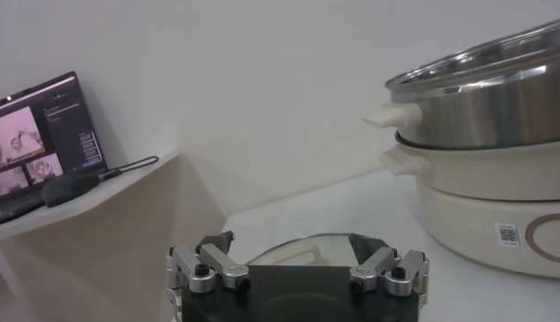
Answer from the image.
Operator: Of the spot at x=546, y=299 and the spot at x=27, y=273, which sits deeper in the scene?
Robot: spot at x=27, y=273
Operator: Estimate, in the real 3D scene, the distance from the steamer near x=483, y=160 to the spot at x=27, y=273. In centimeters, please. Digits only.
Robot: 122.6
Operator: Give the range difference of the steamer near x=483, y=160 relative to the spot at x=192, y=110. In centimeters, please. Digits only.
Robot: -46.1
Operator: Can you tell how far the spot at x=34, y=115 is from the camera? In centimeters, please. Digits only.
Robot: 76.9
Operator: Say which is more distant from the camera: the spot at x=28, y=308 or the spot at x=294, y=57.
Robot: spot at x=28, y=308
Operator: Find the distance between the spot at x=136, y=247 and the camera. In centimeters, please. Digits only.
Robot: 85.9
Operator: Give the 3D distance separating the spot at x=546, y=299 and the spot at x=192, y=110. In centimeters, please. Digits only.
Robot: 71.5
